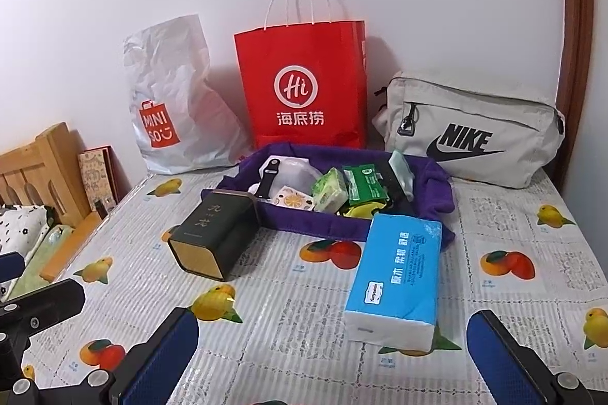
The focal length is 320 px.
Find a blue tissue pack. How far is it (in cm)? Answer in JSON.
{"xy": [396, 276], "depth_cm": 31.5}
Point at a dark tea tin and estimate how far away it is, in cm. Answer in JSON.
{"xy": [213, 232], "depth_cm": 38.2}
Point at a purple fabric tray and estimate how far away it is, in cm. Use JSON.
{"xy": [435, 189], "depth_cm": 47.8}
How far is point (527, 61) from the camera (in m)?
0.562
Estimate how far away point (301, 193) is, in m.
0.525
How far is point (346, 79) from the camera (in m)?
0.532
